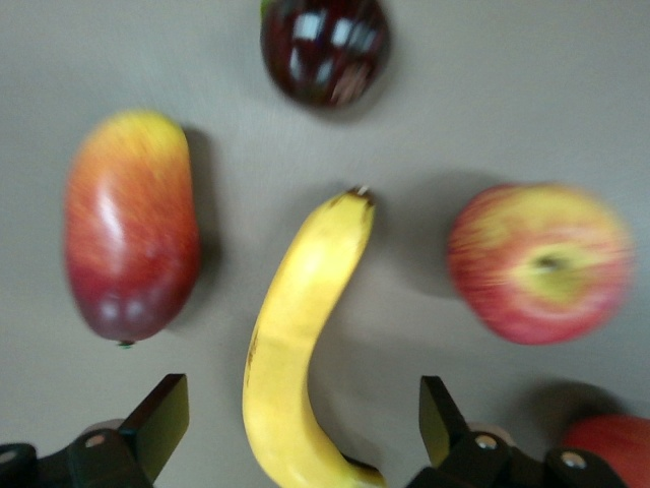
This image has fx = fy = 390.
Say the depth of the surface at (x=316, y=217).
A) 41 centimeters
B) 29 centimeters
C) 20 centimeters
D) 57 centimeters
C)
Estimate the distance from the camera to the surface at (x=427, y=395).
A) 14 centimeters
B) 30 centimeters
A)
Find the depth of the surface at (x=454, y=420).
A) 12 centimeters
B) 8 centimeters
A)
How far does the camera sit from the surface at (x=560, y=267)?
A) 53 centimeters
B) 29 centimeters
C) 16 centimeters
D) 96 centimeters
C)
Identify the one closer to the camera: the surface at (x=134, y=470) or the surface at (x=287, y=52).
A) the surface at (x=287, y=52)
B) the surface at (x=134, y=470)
B)
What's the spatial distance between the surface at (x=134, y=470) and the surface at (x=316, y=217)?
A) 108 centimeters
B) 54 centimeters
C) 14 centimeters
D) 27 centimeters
C)
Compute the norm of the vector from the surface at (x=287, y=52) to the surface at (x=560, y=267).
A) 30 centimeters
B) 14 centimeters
B)
